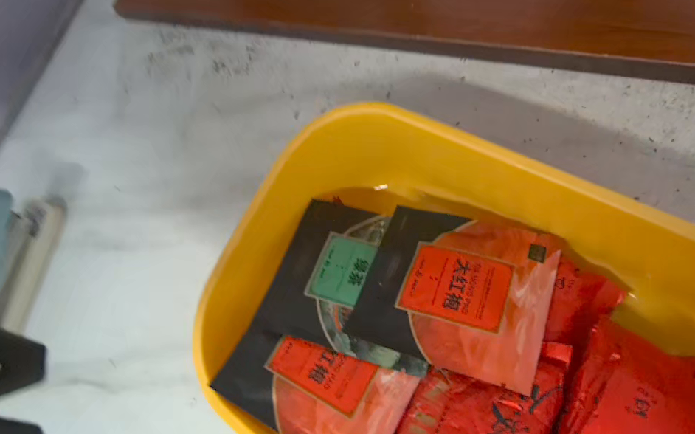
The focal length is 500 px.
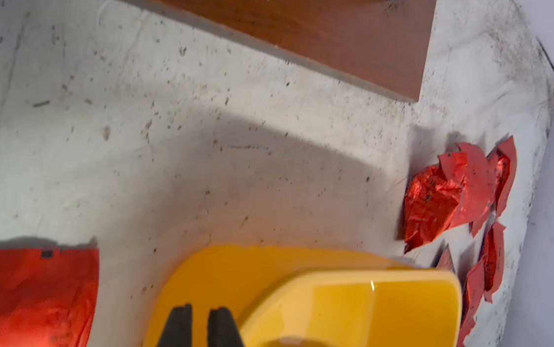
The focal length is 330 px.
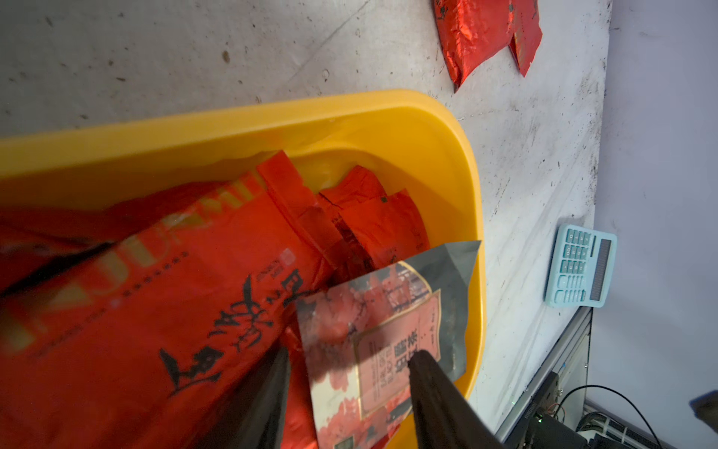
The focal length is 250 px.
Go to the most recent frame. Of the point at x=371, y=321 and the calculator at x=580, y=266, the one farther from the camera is the calculator at x=580, y=266.
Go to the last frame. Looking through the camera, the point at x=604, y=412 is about 62 centimeters away.
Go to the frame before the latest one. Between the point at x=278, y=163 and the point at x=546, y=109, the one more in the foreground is the point at x=278, y=163.
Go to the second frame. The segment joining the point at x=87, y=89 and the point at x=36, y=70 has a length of 2 centimeters.
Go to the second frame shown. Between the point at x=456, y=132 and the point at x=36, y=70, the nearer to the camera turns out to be the point at x=36, y=70.
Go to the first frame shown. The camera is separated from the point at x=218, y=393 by 24 centimeters.
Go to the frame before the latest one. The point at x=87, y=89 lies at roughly 13 centimeters from the camera.
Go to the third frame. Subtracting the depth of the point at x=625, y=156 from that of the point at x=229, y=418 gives -38 centimeters.
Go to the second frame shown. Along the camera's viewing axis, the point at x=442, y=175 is 33 centimeters out.
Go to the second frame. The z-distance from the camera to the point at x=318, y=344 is 28 centimeters.
